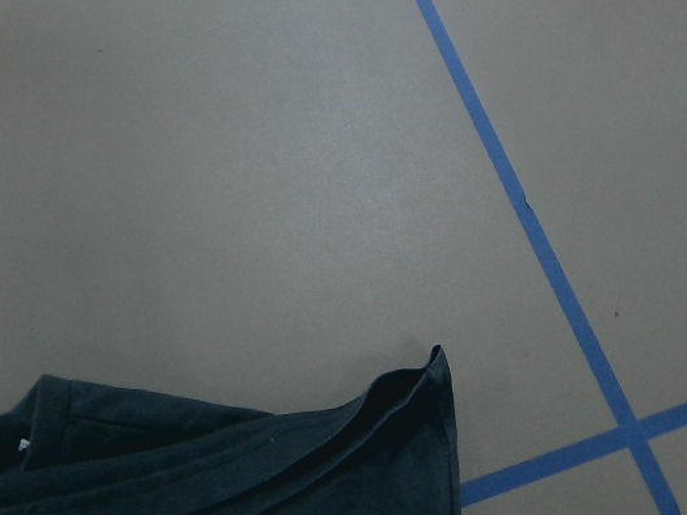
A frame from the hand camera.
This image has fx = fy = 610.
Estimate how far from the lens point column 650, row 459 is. Approximately 29.4 cm
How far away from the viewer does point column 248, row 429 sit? Approximately 29.6 cm
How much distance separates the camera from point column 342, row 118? Approximately 36.9 cm
